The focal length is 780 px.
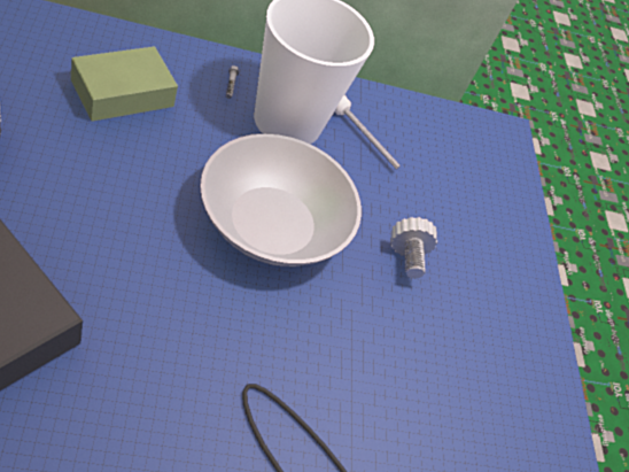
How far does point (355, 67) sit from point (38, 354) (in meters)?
0.323

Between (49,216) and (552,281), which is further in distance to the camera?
(552,281)

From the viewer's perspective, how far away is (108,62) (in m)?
0.666

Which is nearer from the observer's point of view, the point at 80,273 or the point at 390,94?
the point at 80,273

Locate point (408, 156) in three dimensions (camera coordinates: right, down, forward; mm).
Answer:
(89, -75, 739)

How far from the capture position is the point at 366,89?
0.781 meters

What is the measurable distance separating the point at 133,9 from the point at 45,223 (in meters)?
0.476

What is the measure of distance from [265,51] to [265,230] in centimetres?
14.7

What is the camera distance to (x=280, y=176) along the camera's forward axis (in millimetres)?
665

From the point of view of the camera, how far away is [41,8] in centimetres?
72.0

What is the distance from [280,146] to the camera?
2.160 ft

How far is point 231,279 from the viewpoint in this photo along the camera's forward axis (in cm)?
60.1

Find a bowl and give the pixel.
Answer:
(280, 200)

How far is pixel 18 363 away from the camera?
1.610 ft

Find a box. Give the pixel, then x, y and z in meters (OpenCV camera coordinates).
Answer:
(123,83), at (-0.160, -0.128, 0.656)

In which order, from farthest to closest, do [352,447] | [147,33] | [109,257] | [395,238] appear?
[147,33]
[395,238]
[109,257]
[352,447]

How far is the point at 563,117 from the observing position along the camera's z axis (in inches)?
96.88

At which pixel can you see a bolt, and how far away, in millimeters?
(413, 244), 641 millimeters

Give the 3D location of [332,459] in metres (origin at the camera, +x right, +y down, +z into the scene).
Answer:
(0.012, 0.152, 0.534)

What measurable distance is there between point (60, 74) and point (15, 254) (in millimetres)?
218

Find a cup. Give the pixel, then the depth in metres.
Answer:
[299, 78], 0.628 metres
